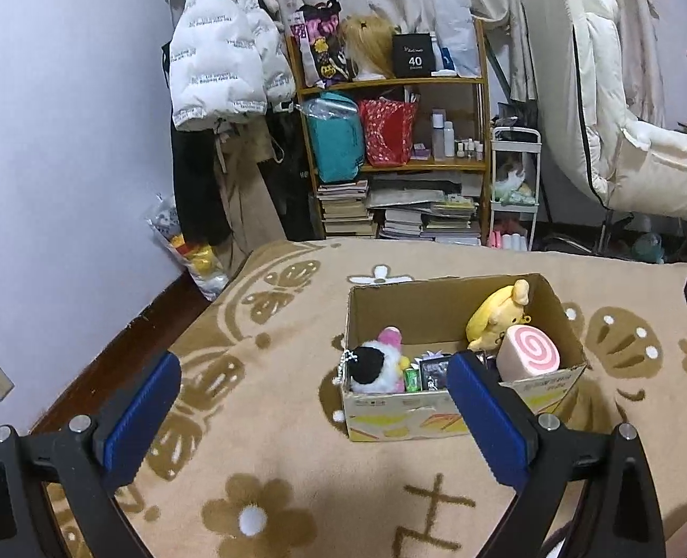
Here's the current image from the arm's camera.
Q1. Taking 0.2 m as the threshold, is the spot at 333,363 beyond it from the camera? Write 1 for yes and 0 for no.
A1. 1

Q2. The spot at 175,230 is how far from the camera (m)?
A2. Approximately 1.110 m

Q3. Report the depth value at the spot at 360,333. Answer in m.
A3. Approximately 0.418 m

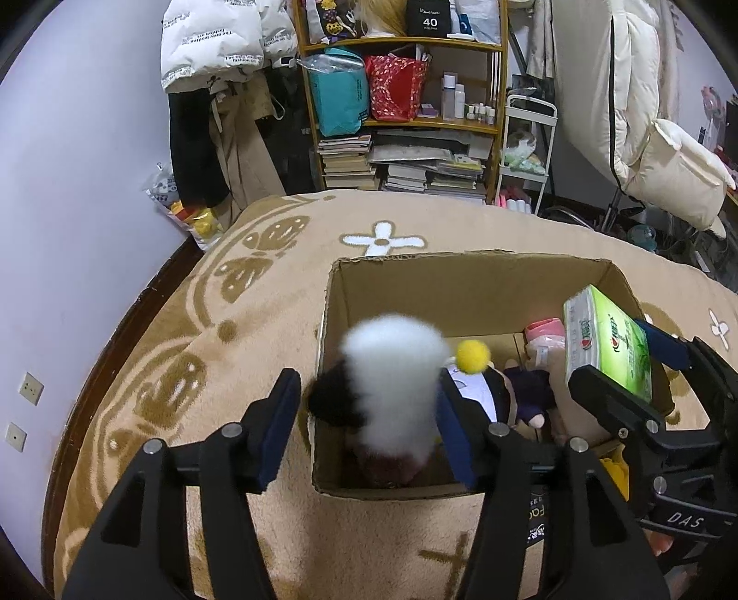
Q4. Taking 0.4 m as the threshold, is the spot at 300,360 beyond it from the camera? Write 1 for yes and 0 for no.
A4. 0

Q5. The spot at 610,291 is how far from the camera (m)?
A5. Approximately 0.182 m

Q6. Report the depth value at the spot at 517,304. Answer in m.
A6. Approximately 0.226 m

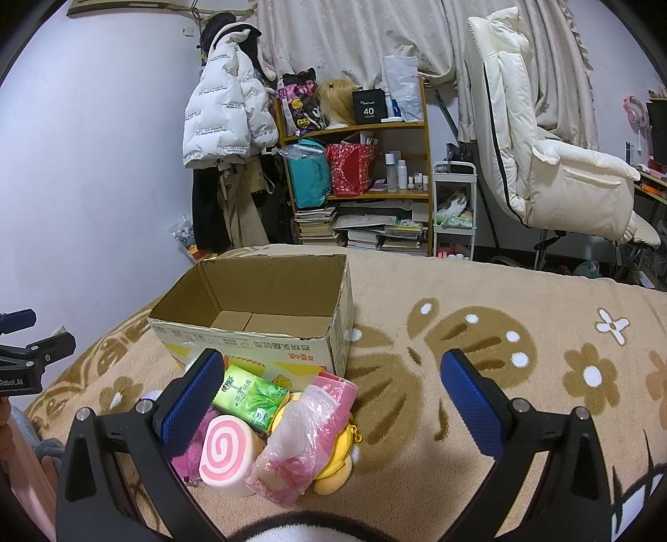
Q7. Taking 0.11 m as the threshold, is the spot at 427,393 beyond it from the camera? Write 1 for yes and 0 for no.
A7. 1

Q8. The spot at 500,358 is how far from the camera (m)?
A8. Approximately 0.271 m

Q9. Report the depth value at the spot at 298,65. Answer in m.
A9. Approximately 1.039 m

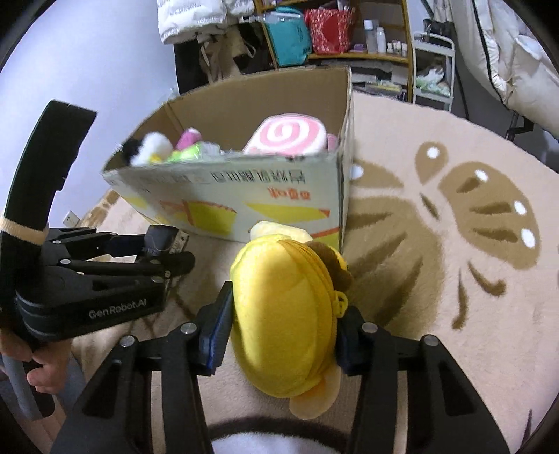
Q10. Taking 0.3 m as the threshold, is the spot at 285,113 beyond it from the camera? Write 1 for yes and 0 for no.
A10. 0

Q11. The spot at 445,198 is how far from the camera (m)?
A11. Approximately 0.175 m

Q12. Report the depth value at the spot at 166,391. Answer in m.
A12. Approximately 0.044 m

